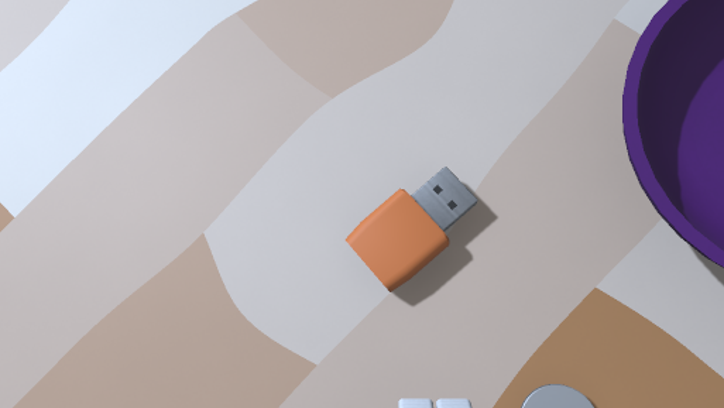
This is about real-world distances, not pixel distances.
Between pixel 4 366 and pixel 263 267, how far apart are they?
7.5 cm

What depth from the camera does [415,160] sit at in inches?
5.38

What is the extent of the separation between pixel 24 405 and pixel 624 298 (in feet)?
0.51

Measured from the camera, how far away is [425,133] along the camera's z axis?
13.8cm

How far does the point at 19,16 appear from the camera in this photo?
0.16m

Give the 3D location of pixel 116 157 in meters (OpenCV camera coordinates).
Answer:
(-0.070, -0.013, 0.147)

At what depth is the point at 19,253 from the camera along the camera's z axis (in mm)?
144

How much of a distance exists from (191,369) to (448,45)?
11.1 cm

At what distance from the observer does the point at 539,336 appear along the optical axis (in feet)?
0.40

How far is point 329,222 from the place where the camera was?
0.14m

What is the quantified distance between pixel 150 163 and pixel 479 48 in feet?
0.32

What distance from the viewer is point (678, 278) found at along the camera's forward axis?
0.12 metres

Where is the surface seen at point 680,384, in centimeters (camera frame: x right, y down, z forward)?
(7.4, 4.2, 11.7)

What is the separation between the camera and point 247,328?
13.1 centimetres

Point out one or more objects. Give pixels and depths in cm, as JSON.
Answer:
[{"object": "USB stick", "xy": [411, 228], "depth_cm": 12.4}]
